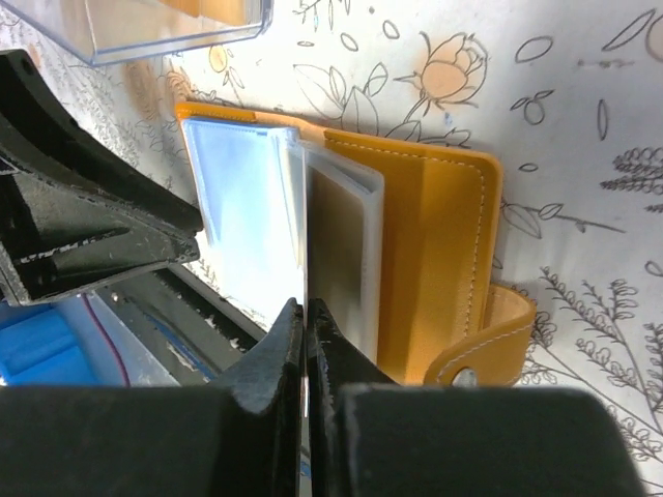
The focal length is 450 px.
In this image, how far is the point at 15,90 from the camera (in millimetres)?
193

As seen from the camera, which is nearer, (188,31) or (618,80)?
(618,80)

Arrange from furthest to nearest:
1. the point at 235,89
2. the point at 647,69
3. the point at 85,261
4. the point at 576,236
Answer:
the point at 85,261 → the point at 235,89 → the point at 576,236 → the point at 647,69

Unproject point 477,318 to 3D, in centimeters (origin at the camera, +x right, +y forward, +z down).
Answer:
(4.3, 13.5, 2.1)

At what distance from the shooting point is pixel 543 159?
0.11m

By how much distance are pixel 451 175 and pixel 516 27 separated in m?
0.04

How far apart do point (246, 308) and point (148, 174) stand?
4.20 inches

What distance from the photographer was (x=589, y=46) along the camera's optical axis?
0.10 m

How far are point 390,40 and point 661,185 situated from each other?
0.08 meters

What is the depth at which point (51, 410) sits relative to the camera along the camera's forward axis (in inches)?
1.27

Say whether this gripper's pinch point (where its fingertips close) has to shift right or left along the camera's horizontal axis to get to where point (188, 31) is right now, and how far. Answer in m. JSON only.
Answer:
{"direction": "left", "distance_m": 0.037}

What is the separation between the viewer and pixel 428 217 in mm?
136

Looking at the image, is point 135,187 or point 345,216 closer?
point 345,216

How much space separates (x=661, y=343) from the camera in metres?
0.11

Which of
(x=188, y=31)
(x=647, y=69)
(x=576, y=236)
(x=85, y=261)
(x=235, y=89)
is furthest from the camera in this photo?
(x=85, y=261)

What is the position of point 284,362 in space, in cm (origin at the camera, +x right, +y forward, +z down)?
(-1.0, 9.1, 2.3)

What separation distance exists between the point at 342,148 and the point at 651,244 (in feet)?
0.29

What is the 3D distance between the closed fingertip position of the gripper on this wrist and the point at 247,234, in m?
0.07

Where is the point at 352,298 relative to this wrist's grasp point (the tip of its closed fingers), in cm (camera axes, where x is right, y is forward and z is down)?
(1.6, 1.0, -0.2)

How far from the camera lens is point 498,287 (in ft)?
0.43

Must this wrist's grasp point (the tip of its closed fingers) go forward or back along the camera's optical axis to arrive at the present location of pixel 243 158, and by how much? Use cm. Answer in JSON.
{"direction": "forward", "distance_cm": 3.6}

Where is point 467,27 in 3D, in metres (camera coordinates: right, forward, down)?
(0.033, 0.111, -0.054)

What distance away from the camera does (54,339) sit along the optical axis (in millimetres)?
706

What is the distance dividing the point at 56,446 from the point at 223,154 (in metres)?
0.17

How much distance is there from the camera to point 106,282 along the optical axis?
21.0cm

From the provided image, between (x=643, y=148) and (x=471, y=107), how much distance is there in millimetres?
40
